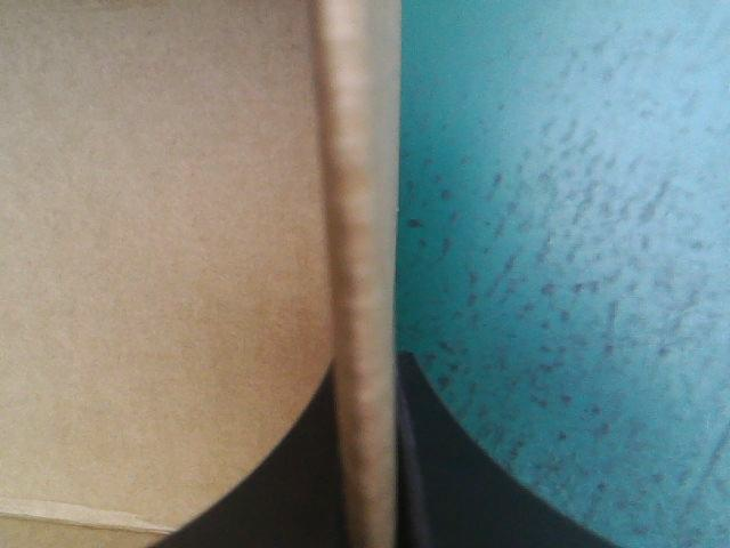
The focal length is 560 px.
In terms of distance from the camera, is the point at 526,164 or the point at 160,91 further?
the point at 526,164

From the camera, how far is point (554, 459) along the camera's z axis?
186 mm

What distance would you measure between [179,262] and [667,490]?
165mm

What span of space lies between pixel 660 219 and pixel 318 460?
0.149 metres

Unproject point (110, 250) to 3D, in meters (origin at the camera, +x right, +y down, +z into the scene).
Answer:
(-0.076, 0.001, 0.171)

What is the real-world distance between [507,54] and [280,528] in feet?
0.595

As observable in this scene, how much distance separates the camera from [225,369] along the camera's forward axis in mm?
176

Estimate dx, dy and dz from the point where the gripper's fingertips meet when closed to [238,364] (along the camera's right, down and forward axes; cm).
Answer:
(-4.0, 0.4, 5.3)

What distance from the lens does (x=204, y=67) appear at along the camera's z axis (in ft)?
0.516

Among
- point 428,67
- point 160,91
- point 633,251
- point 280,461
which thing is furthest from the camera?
point 428,67

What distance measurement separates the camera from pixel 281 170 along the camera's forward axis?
0.530 feet

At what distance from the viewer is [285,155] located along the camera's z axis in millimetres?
161

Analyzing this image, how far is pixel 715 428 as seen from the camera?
0.567 feet

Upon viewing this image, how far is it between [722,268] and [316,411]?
145 mm

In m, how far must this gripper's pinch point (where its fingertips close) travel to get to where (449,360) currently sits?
0.083

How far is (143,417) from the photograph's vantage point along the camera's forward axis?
18.3 centimetres

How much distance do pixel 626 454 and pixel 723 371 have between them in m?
0.039

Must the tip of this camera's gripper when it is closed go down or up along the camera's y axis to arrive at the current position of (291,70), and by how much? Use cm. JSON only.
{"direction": "up", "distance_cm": 8.1}

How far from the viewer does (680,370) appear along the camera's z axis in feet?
0.578

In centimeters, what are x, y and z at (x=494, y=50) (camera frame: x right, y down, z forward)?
(4.7, -7.1, 20.3)

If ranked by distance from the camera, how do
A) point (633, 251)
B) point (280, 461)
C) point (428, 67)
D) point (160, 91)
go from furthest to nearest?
point (428, 67), point (633, 251), point (160, 91), point (280, 461)

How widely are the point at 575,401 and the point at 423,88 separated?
0.400 feet

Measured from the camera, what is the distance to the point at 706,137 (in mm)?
179

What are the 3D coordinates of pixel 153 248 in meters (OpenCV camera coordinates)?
(-0.063, 0.000, 0.169)

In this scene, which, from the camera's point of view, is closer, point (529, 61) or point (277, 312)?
point (277, 312)

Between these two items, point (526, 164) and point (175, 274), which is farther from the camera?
point (526, 164)

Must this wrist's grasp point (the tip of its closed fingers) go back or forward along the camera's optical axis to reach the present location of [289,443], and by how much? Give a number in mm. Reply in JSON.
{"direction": "back", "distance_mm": 38}
